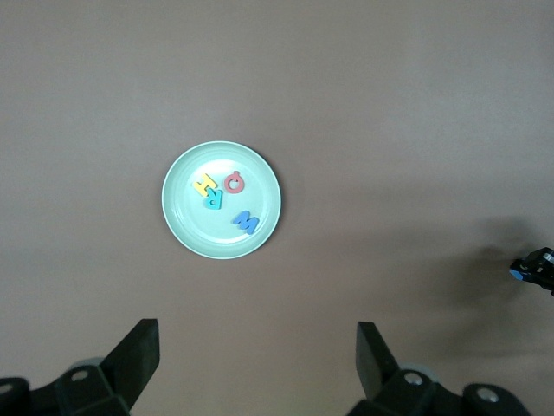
required lateral move for the mint green plate at (223, 233):
left
approach-axis distance from the fingertips to the mint green plate at (223, 233):
426 millimeters
